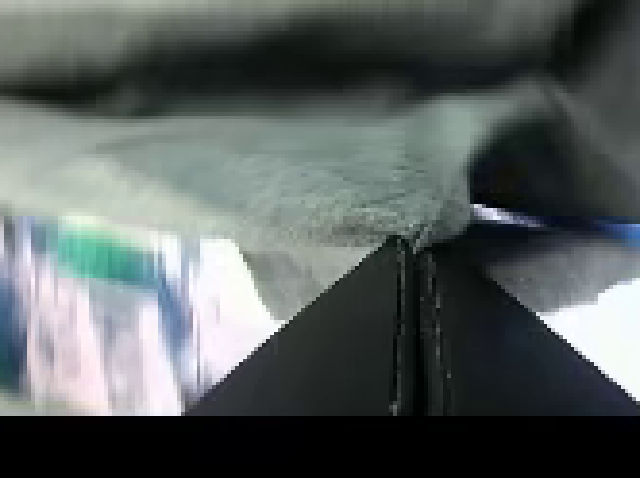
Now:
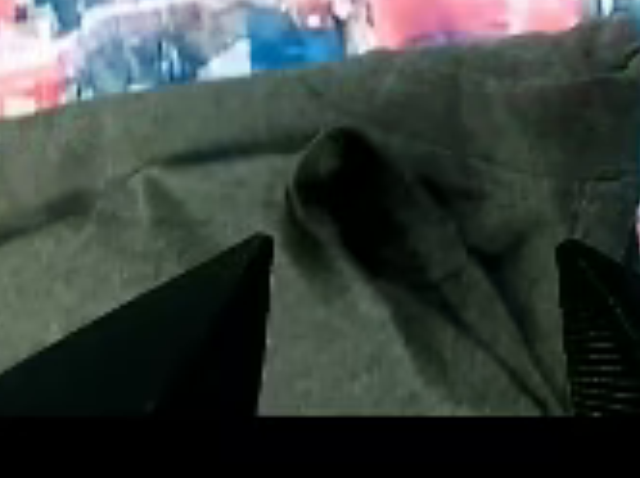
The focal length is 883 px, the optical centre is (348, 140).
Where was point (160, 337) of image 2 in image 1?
on the gripper
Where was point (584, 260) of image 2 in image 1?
on the gripper
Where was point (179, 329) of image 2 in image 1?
on the gripper
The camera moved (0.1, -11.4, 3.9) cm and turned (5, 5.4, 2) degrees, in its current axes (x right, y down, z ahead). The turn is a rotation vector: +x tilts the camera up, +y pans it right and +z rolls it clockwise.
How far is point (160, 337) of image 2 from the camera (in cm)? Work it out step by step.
Same point in image 1: it moves with the camera, so can't triangulate
Estimated depth ≈ 12.3 cm
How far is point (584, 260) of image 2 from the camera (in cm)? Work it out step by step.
Same point in image 1: it moves with the camera, so can't triangulate
Estimated depth ≈ 16.4 cm
